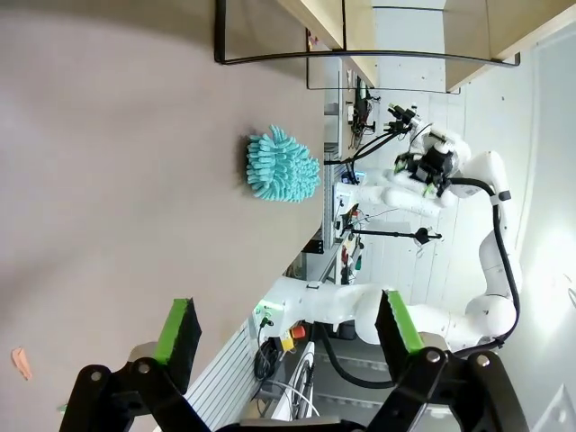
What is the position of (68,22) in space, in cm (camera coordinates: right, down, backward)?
(-16.3, -14.8, -17.1)

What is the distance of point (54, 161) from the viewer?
7.45 inches

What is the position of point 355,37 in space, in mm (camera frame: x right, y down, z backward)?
(93, -253, -395)

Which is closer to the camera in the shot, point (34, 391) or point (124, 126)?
point (34, 391)

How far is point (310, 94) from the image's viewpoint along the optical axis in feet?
2.52

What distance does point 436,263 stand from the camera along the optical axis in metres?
3.21

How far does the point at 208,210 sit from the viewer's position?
0.40m

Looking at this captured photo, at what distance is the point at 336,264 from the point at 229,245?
1720 mm

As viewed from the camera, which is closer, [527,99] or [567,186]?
[567,186]

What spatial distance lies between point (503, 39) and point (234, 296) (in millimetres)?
484

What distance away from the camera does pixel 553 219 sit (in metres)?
2.53

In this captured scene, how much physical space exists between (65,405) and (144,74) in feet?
0.99

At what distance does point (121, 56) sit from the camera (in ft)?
0.76

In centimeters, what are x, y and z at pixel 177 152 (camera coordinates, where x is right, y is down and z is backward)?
(-11.7, -7.2, -32.9)

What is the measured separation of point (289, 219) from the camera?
0.70 metres

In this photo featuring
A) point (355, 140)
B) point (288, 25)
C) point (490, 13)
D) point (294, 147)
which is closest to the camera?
point (490, 13)

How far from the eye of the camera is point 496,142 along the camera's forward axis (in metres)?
2.89

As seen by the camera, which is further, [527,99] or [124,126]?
[527,99]

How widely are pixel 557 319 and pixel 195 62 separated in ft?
12.32

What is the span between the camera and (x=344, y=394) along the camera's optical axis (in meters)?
2.38

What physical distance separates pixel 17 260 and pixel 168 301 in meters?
0.19

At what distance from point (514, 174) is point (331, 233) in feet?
7.85

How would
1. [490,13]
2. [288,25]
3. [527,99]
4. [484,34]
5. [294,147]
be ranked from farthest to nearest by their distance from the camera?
[527,99]
[288,25]
[294,147]
[484,34]
[490,13]
